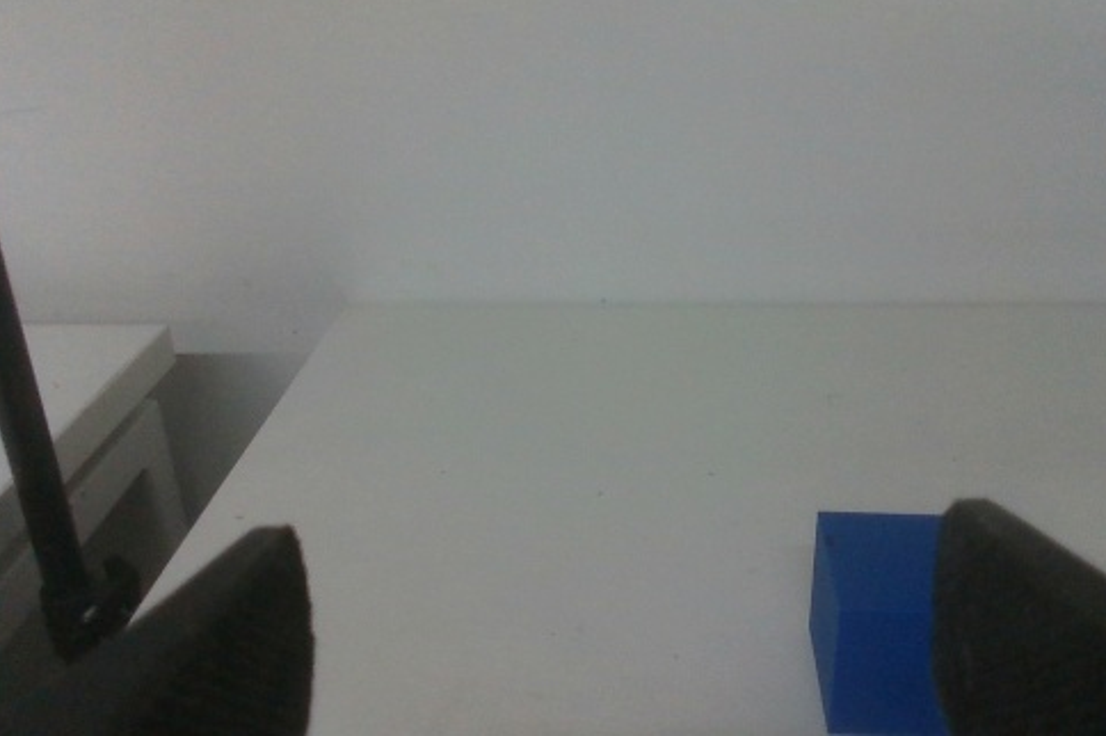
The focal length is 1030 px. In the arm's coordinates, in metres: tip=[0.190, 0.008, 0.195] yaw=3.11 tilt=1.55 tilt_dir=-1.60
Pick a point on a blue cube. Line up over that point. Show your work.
Blue cube: pixel (874, 545)
Going straight down, the gripper lands: below the image
Offset right in the image ≈ 0.082 m
Offset up in the image ≈ 0.180 m
Image right, in the arm's axes = (cos(yaw), sin(yaw)) = (cos(3.11), sin(3.11)) = (-1.000, 0.032)
Image up, in the arm's axes = (-sin(yaw), cos(yaw)) = (-0.032, -1.000)
Move = offset right × image right + offset up × image up = 0.082 × (-1.000, 0.032) + 0.180 × (-0.032, -1.000) = (-0.088, -0.177) m
New position = tip + move = (0.190, 0.008) + (-0.088, -0.177) = (0.102, -0.169) m
Length of the move = √((-0.088)² + (-0.177)²) = 0.198 m
Lined up already (within 0.02 m)? 0.198 ≥ 0.02, so no
